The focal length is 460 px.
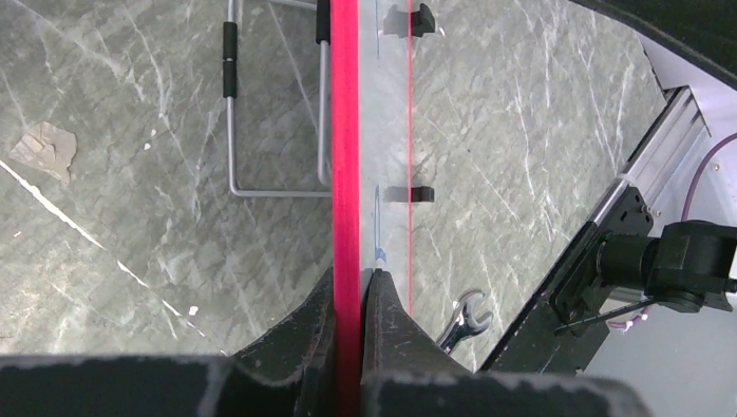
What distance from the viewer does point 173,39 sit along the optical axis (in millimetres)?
329

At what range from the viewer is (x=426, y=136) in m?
0.430

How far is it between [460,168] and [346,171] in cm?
36.0

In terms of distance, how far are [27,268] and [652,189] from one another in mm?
672

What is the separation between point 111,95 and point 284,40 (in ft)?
0.435

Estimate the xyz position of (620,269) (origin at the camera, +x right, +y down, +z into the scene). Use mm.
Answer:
(285, 69, 503)

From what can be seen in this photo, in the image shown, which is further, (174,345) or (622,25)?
(622,25)

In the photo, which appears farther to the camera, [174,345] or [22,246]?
[174,345]

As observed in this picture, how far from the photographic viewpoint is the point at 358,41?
10.4cm

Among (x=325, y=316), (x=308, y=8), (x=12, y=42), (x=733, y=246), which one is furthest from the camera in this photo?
(x=733, y=246)

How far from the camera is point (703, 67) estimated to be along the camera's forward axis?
123mm

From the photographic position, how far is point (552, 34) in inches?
19.98

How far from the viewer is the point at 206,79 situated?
33.9 cm

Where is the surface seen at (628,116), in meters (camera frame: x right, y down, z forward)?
(0.333, -0.117, 0.575)

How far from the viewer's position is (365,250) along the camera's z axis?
0.117 metres

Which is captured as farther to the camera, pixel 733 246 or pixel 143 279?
pixel 733 246

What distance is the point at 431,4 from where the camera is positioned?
0.430 metres

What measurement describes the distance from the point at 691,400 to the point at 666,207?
0.307 m

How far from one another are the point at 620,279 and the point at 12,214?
55.7 cm

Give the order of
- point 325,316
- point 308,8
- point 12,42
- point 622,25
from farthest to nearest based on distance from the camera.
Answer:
point 622,25, point 308,8, point 12,42, point 325,316

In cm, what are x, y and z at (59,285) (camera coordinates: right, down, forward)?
(-20.1, 5.0, 29.8)

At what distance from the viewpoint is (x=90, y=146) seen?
30.6 centimetres

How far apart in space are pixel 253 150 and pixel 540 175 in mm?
314
